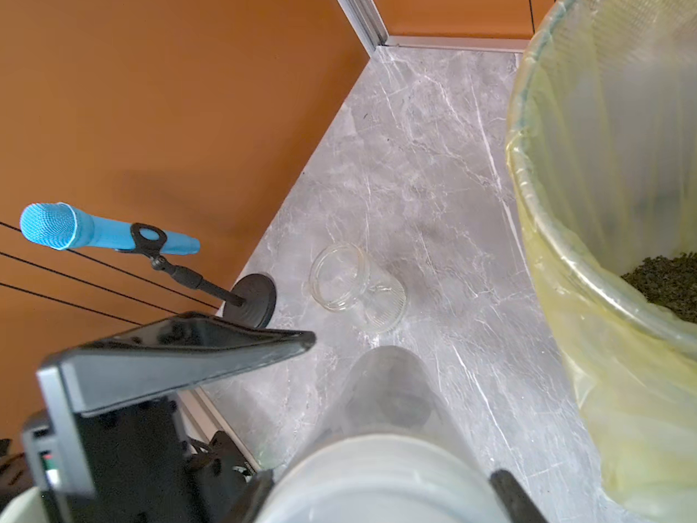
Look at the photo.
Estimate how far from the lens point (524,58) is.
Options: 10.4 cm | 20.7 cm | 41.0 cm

20.7 cm

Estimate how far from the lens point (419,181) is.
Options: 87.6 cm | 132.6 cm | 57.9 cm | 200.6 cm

57.9 cm

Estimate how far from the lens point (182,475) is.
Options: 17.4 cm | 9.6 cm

17.4 cm

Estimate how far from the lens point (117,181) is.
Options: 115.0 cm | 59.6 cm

59.6 cm

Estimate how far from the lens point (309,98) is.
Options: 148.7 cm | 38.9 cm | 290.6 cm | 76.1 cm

76.1 cm

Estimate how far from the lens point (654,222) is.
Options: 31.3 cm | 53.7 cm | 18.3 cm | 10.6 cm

31.3 cm

